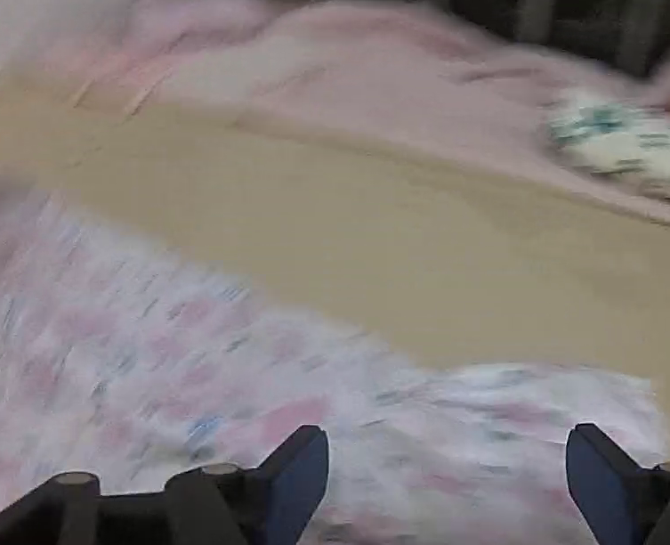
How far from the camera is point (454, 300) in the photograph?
23.6cm

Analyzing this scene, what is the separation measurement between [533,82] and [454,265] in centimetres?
21.7

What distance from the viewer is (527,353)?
0.217 metres

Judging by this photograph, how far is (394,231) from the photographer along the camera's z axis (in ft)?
0.869

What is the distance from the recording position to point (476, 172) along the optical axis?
0.308 meters

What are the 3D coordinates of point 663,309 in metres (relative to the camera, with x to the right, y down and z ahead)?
(0.130, 0.015, 0.242)

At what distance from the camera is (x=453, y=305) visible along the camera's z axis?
23.3 cm

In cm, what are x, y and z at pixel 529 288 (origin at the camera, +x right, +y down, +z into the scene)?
(7.4, 0.6, 24.5)

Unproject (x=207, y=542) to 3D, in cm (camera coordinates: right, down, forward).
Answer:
(-1.6, 3.2, 7.5)

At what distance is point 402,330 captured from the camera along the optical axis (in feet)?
0.724

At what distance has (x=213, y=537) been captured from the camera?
0.250ft

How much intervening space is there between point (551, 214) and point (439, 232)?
0.194 feet

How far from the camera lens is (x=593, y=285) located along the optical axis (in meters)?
0.250

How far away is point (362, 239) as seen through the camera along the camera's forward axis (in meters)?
0.259
